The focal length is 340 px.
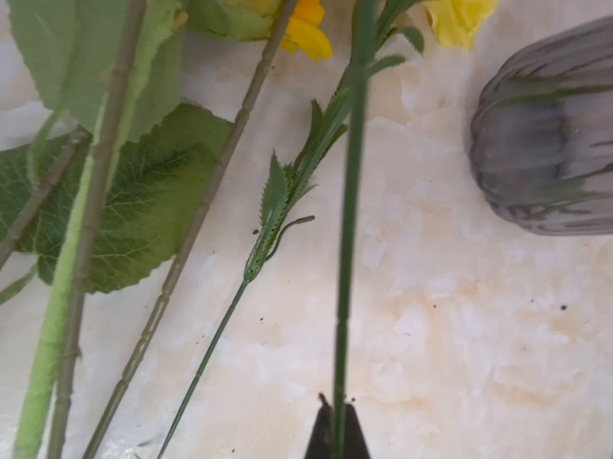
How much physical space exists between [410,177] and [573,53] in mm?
93

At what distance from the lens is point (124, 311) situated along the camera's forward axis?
155 mm

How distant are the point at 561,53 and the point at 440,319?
0.477 ft

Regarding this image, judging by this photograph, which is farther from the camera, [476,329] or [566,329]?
[566,329]

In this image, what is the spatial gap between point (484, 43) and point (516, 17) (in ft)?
0.101

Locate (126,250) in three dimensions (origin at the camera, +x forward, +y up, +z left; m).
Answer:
(0.123, -0.007, 0.061)

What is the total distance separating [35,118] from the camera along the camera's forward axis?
0.144m

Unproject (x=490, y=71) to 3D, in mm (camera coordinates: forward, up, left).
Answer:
(202, 91, -114)

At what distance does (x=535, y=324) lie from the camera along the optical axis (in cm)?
22.5

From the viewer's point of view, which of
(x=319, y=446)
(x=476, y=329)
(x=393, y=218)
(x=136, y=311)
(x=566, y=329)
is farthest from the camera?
(x=566, y=329)

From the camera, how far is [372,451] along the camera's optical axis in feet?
0.635

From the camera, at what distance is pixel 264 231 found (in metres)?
0.148

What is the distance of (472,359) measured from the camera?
0.691ft

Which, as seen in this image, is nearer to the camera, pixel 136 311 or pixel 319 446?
pixel 319 446

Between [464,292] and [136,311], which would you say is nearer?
[136,311]

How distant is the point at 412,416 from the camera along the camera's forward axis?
0.200 metres

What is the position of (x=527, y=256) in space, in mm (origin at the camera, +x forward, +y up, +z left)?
(219, -17, -151)

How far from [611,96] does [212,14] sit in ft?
0.561

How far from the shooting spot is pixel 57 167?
5.01 inches

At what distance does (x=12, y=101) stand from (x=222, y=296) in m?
0.107

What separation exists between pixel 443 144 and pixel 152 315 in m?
0.174

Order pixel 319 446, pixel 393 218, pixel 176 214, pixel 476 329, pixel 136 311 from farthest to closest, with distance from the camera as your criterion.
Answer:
pixel 476 329, pixel 393 218, pixel 136 311, pixel 176 214, pixel 319 446

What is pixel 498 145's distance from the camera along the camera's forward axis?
7.05 inches
